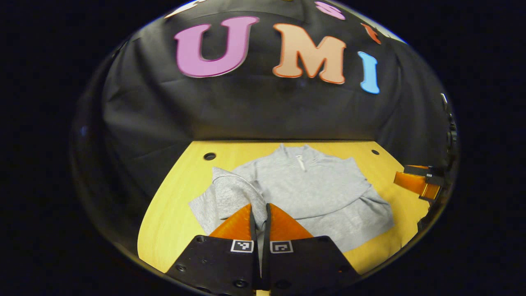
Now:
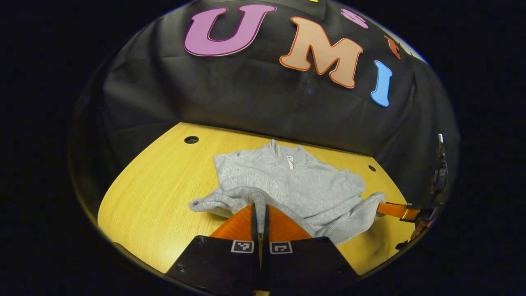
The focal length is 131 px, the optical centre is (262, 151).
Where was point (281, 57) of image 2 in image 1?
[274, 68]
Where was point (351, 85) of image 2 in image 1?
[342, 81]
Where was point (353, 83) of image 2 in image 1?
[343, 79]
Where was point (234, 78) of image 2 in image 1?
[235, 94]
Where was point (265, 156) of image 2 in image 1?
[278, 159]
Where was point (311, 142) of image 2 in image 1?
[315, 138]
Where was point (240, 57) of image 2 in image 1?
[237, 74]
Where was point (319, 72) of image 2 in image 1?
[311, 75]
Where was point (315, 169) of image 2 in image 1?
[323, 163]
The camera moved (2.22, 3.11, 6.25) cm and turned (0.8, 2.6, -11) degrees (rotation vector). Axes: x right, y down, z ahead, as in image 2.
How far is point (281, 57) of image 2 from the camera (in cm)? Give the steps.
Same point in image 1: (274, 68)
Lens distortion: too large to triangulate
Estimated depth ≈ 32.5 cm
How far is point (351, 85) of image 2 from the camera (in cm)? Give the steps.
Same point in image 1: (342, 81)
Lens distortion: too large to triangulate
Estimated depth ≈ 36.7 cm
